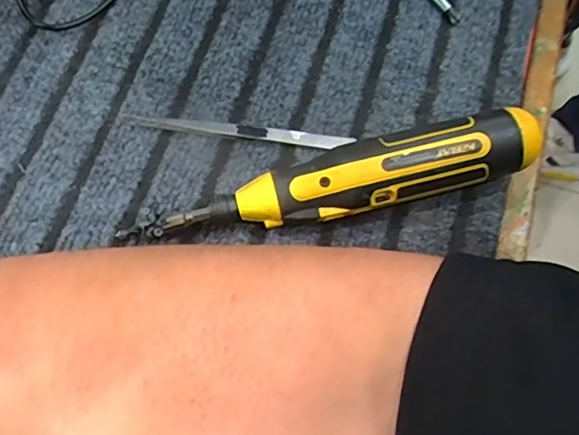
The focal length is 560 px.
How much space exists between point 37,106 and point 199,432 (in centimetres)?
22.8

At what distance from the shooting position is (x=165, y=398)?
7.23 inches

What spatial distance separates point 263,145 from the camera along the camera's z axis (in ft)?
1.051

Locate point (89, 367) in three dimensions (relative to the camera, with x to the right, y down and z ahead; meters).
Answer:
(-0.066, 0.050, 0.185)

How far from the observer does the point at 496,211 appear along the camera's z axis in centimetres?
31.5

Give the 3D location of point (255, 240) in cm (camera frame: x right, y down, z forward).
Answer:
(-1.9, 1.2, 30.2)

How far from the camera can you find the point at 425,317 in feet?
0.655

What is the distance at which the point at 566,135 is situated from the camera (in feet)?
3.377

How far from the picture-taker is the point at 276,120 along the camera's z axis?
1.078ft

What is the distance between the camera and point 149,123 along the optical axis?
323mm

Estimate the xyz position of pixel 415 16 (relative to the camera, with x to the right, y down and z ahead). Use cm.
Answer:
(8.2, -13.0, 36.0)

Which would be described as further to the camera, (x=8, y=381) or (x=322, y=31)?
(x=322, y=31)

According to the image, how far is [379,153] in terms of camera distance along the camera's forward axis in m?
0.285

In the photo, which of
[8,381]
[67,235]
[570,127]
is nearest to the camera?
[8,381]

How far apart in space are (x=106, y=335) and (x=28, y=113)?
0.632ft

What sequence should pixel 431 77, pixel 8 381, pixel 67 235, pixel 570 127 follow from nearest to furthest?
pixel 8 381, pixel 67 235, pixel 431 77, pixel 570 127

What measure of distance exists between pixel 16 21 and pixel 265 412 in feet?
0.965

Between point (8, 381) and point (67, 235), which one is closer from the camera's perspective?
point (8, 381)

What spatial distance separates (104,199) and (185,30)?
0.121 metres

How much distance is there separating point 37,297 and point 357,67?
0.759 feet

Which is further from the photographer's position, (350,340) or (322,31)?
(322,31)

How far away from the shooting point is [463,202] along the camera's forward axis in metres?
0.315

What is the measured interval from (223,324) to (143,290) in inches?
1.26
